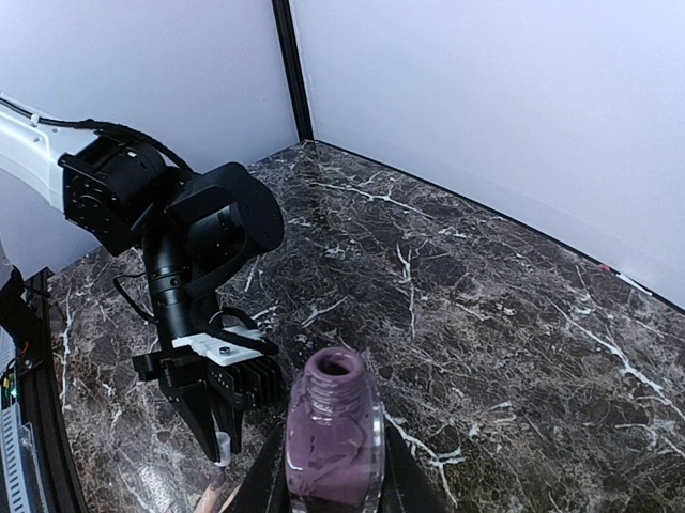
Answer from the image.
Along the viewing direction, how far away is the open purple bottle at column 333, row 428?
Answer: approximately 7.6 cm
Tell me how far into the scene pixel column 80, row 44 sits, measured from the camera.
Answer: approximately 51.3 cm
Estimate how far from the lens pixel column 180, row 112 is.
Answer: approximately 72.2 cm
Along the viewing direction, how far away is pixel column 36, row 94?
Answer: approximately 50.0 cm
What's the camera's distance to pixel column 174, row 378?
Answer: approximately 23.8 cm
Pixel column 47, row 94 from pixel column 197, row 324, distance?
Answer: approximately 63.5 cm
